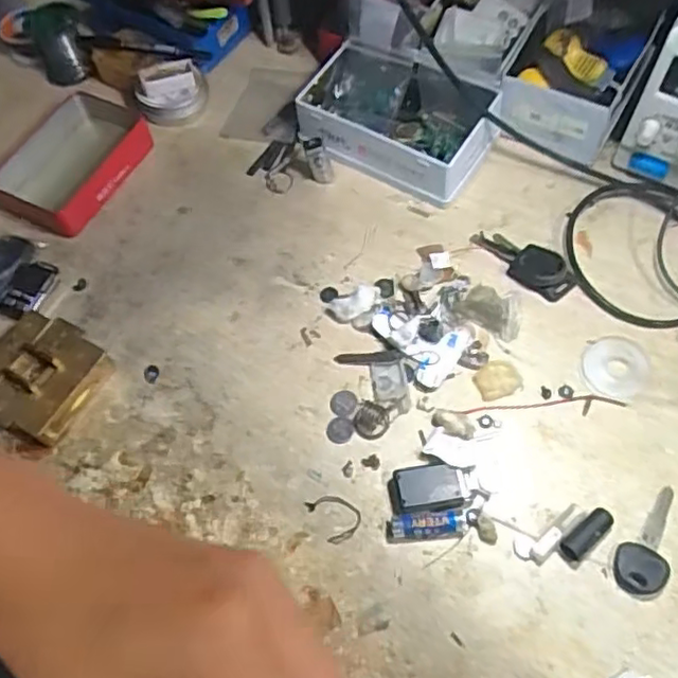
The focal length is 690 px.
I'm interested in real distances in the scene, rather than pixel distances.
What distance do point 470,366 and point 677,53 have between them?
258 mm

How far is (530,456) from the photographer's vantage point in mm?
479

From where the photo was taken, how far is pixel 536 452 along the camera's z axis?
0.48 m

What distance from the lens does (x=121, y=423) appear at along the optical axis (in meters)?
0.52

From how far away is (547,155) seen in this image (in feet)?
1.97

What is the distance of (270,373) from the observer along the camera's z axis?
1.730 feet

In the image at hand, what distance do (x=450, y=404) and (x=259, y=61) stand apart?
40.8 cm

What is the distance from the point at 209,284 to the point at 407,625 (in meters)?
0.30

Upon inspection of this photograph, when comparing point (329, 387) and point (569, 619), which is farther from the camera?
point (329, 387)

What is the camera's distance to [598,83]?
23.69 inches

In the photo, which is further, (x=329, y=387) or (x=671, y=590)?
(x=329, y=387)

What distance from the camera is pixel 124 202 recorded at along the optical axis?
2.011ft

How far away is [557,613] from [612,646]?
0.04 meters

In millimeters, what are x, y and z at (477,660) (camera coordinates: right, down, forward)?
(85, 199, 425)

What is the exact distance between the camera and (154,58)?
2.183 ft

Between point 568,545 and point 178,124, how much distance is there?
0.51m

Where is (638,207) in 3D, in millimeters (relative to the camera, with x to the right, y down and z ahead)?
(250, -110, 573)

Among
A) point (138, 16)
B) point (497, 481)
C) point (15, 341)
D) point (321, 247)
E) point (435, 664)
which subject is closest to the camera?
point (435, 664)

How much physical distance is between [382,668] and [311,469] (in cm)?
13.7

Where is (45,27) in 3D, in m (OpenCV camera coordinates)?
(-0.288, -0.306, 0.674)

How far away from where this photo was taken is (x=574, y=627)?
0.43 meters

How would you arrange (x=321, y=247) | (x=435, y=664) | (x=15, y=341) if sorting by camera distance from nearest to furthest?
(x=435, y=664), (x=15, y=341), (x=321, y=247)

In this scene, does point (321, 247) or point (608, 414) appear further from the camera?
point (321, 247)
